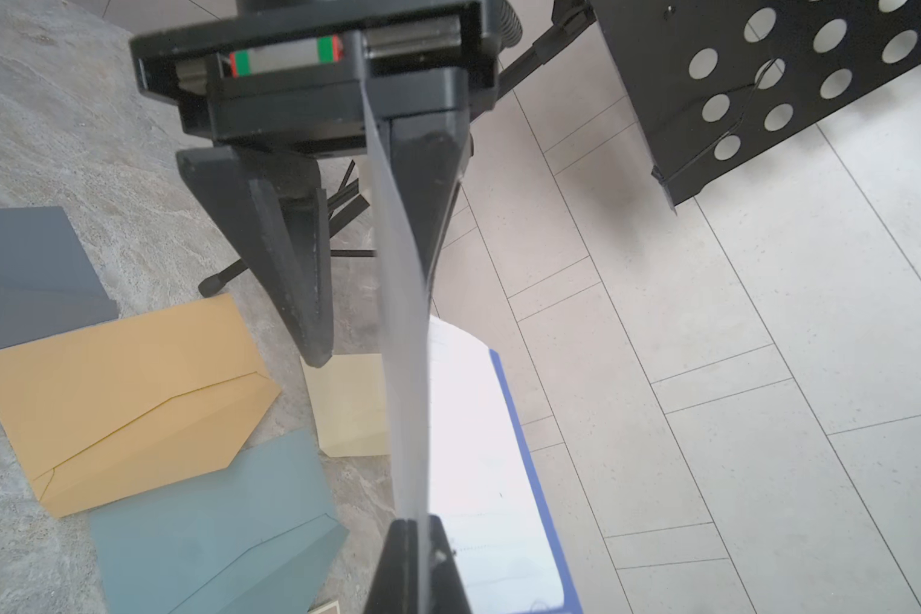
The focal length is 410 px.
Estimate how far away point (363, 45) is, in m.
0.101
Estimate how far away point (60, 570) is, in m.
0.286
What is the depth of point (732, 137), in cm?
39.8
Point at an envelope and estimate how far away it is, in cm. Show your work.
Position in the image: (133, 403)
Edge pixels: (111, 323), (159, 486)
Span in pixels = √((159 - 111)² + (486 - 323)²) = 170 px
True span ≈ 14.4 cm
Distance from the camera = focal length × true span / span in pixels = 410 × 14.4 / 170 = 34.7 cm
